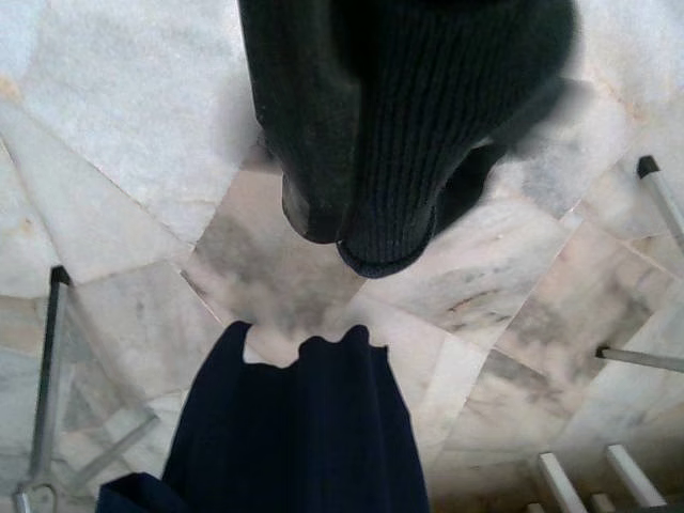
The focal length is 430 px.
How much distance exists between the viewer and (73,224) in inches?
28.56

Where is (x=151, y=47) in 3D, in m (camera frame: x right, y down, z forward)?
(-0.268, -0.297, 0.604)

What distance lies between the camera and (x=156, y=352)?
0.871 meters

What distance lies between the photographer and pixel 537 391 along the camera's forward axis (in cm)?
102.0

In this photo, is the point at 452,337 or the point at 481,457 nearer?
the point at 452,337

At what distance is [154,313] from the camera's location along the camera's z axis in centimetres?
82.3

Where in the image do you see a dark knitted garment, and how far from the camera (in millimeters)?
(406, 119), 69 millimeters

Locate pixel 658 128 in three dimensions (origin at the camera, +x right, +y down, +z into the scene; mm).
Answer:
(521, -213, 705)

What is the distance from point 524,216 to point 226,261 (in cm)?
54.0

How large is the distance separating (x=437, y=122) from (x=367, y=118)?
1.1 centimetres

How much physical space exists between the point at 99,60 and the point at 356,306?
0.574 m

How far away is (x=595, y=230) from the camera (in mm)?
806

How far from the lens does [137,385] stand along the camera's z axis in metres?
0.913

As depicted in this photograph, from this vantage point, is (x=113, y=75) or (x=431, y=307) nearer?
(x=113, y=75)

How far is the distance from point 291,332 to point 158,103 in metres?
0.471

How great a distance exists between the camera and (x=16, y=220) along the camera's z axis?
71.8 cm

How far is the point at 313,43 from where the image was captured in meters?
0.063

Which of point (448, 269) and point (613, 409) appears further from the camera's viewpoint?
point (613, 409)
